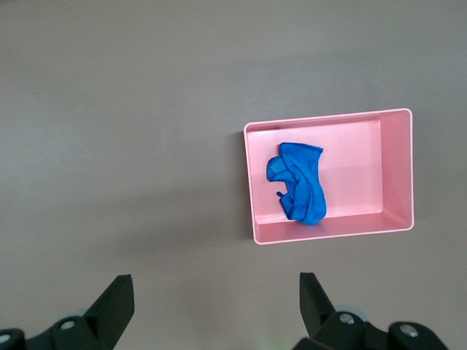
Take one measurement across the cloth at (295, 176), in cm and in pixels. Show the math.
Actual span ~ 17.2 cm
Opposite edges: (293, 143), (298, 221)
Apparent span = sqrt((298 - 293)**2 + (221 - 143)**2) = 78 px
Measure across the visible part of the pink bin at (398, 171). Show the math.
Actual span ~ 33.1 cm
Opposite edges: (249, 184), (412, 169)
Apparent span = sqrt((412 - 249)**2 + (184 - 169)**2) = 164 px
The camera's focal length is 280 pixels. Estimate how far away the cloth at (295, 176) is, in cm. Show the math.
Distance = focal length * actual span / apparent span = 280 * 17.2 / 78 = 61.7 cm
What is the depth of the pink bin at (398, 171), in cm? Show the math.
Distance = focal length * actual span / apparent span = 280 * 33.1 / 164 = 56.5 cm
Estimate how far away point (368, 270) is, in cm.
67.1
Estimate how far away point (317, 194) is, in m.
0.608
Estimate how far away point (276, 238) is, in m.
0.578
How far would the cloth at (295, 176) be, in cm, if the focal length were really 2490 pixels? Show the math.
Distance = focal length * actual span / apparent span = 2490 * 17.2 / 78 = 549.1 cm
